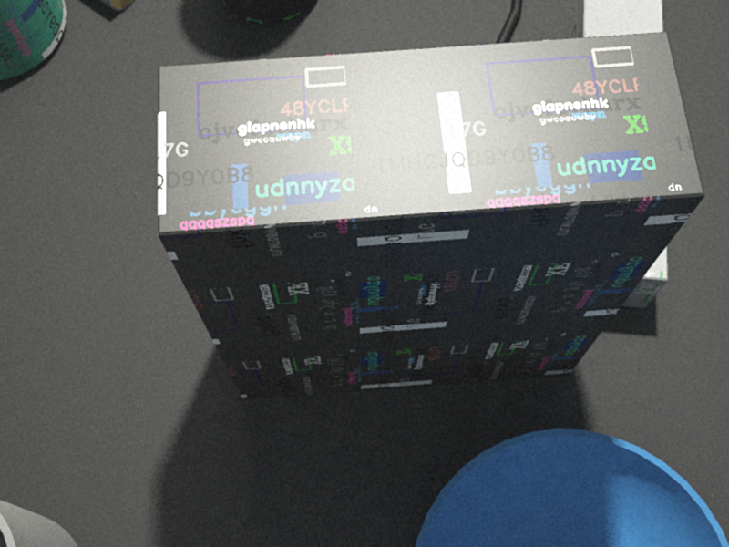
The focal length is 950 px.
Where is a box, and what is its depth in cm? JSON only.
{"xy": [420, 206], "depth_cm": 29.0}
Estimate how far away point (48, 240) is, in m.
0.519
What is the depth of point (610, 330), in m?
0.499
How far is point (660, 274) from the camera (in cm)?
46.4
